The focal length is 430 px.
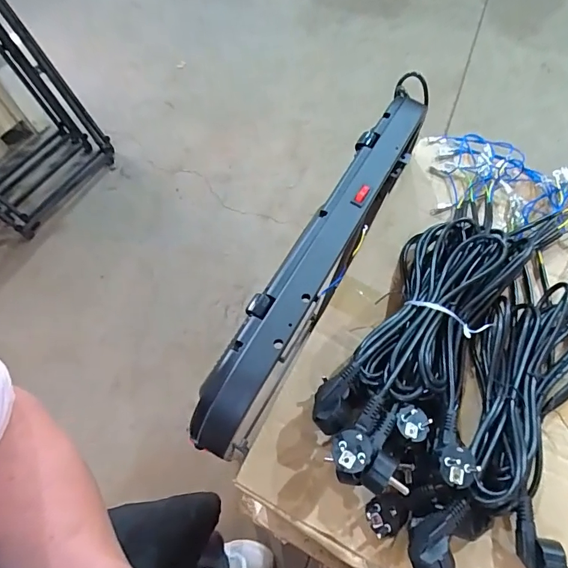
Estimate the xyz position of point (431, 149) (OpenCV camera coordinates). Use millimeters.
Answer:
(220, -199, 618)

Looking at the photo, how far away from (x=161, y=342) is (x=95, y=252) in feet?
1.640

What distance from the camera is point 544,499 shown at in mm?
424

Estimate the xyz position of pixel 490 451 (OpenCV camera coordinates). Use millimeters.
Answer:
(202, 163, 410)

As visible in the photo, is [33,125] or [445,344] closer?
[445,344]

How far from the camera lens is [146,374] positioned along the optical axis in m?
1.489

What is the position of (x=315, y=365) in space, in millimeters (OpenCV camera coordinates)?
(39, 95, 504)

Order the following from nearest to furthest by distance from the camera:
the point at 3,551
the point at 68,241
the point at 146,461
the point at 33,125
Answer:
1. the point at 3,551
2. the point at 146,461
3. the point at 68,241
4. the point at 33,125

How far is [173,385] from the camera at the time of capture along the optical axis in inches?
56.13

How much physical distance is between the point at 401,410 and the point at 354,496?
0.346 feet

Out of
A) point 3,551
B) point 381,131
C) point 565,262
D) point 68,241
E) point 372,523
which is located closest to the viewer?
point 3,551

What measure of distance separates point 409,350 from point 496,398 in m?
0.101

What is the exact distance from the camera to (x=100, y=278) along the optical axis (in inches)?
66.91

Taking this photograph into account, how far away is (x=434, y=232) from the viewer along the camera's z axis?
530mm

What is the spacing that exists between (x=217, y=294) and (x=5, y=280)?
0.881m

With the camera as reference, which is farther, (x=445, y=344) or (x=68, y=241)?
(x=68, y=241)

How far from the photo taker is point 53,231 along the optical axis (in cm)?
181.9

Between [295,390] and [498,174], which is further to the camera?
[498,174]

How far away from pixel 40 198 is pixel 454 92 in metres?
1.917

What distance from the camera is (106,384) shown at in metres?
1.525

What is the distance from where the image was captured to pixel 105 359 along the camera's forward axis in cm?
156.3

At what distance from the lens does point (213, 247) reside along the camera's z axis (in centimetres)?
171.2

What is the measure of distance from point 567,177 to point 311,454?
493 mm
